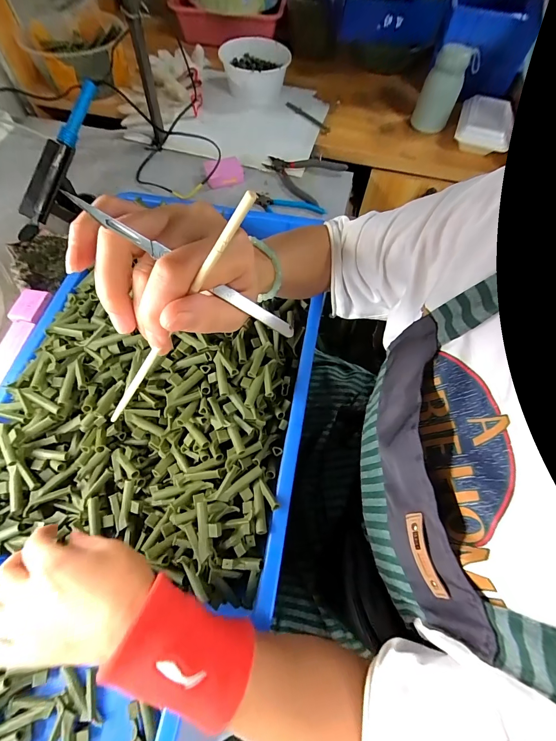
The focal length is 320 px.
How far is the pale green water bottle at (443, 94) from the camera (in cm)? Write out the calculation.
Edges: (460, 44), (423, 133)
True span: about 21.6 cm
Span in the image = sqrt((460 - 423)^2 + (133 - 44)^2) = 96 px
Distance = focal length * true span / span in the image = 320 * 21.6 / 96 = 72.0 cm
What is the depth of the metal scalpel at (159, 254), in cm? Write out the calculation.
Edges: (62, 192), (292, 335)
True span: about 15.4 cm
Span in the image = sqrt((292 - 62)^2 + (335 - 192)^2) = 271 px
Distance = focal length * true span / span in the image = 320 * 15.4 / 271 = 18.2 cm
